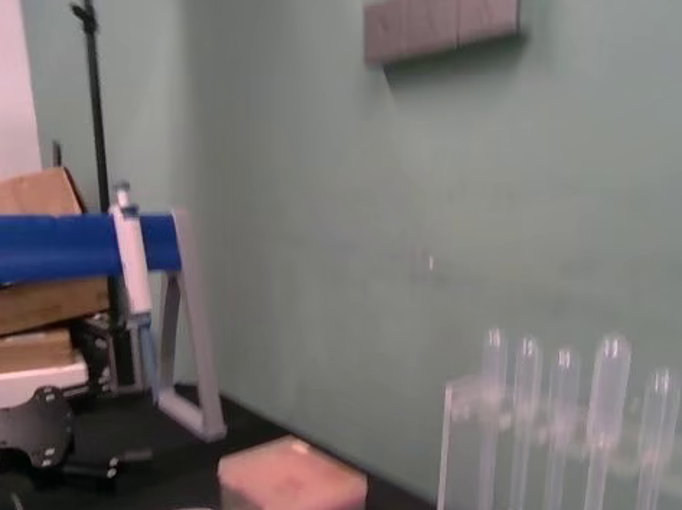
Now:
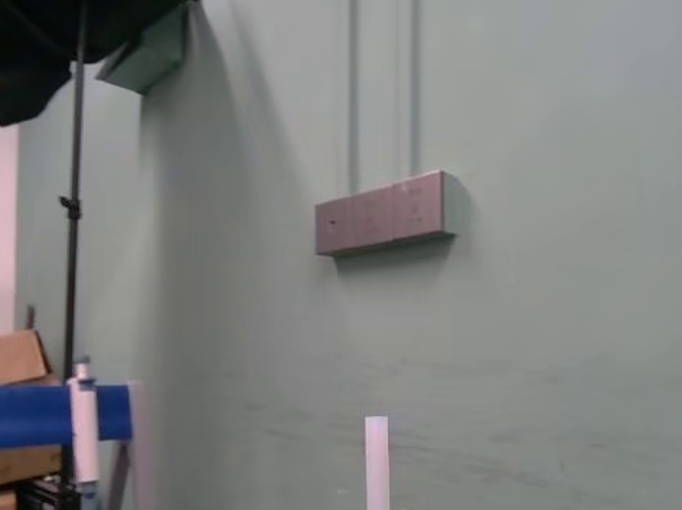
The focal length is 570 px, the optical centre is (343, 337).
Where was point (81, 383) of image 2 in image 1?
[124, 211]
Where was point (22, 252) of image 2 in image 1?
[38, 82]
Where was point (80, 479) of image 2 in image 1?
[133, 309]
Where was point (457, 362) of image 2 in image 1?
[524, 186]
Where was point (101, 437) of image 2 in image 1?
[150, 267]
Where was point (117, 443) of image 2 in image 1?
[165, 274]
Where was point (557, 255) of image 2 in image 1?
[657, 53]
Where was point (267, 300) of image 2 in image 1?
[309, 123]
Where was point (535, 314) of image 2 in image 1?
[621, 127]
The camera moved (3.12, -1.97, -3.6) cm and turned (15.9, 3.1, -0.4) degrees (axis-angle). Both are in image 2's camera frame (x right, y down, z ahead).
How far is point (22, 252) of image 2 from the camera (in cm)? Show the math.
Same point in image 1: (38, 82)
Lens distortion: small
Without the rotation = (38, 82) rotated by (-15.9, -3.1, 0.4) degrees = (25, 248)
Disparity in y = 248 - 252 = -4 px, too small to triangulate
Estimated depth: about 244.7 cm
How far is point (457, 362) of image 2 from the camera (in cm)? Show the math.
Same point in image 1: (524, 186)
Lens distortion: small
Without the rotation = (524, 186) rotated by (-15.9, -3.1, 0.4) degrees = (486, 350)
Disparity in x = 486 - 457 = 29 px
Pixels from centre = 486 - 343 = 143 px
Depth = (focal length * move right - pixels from centre * move ahead) / disparity = (570 * 3.12 - 143 * (-3.6)) / 29 = (1778.4 - (-514.8)) / 29 = 2293.2 / 29 = 79.1 cm
